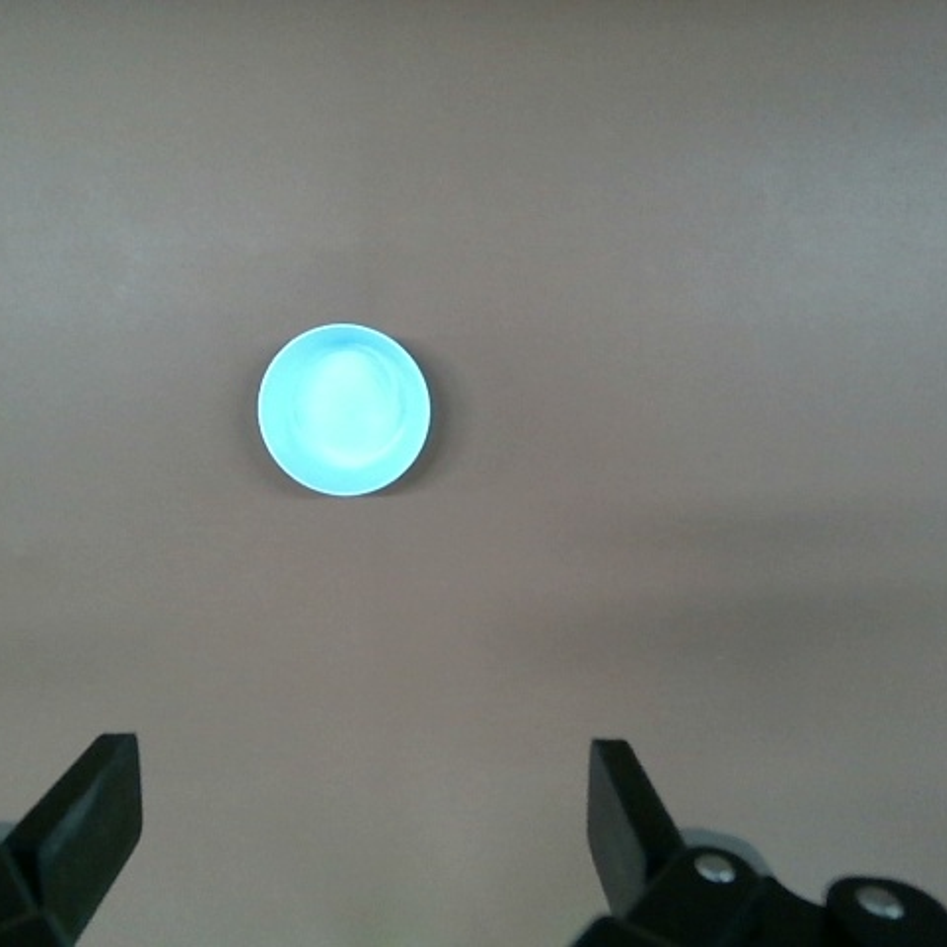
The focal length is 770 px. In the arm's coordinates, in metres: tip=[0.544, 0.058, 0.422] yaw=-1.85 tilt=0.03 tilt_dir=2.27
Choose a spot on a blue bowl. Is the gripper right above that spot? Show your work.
Blue bowl: at (346, 403)
Spot straight below the gripper: (412, 479)
Offset right in the picture ≈ -0.049 m
Offset up in the picture ≈ 0.057 m
Picture right, in the arm's axes = (cos(yaw), sin(yaw)) = (cos(-1.85), sin(-1.85)) = (-0.276, -0.961)
Picture up, in the arm's axes = (-sin(yaw), cos(yaw)) = (0.961, -0.276)
Move = offset right × picture right + offset up × picture up = -0.049 × (-0.276, -0.961) + 0.057 × (0.961, -0.276) = (0.068, 0.031) m
New position = tip + move = (0.544, 0.058) + (0.068, 0.031) = (0.612, 0.089) m
Distance to move = √(0.068² + 0.031²) = 0.075 m
Lined up (within 0.02 m)? 0.075 ≥ 0.02, so no
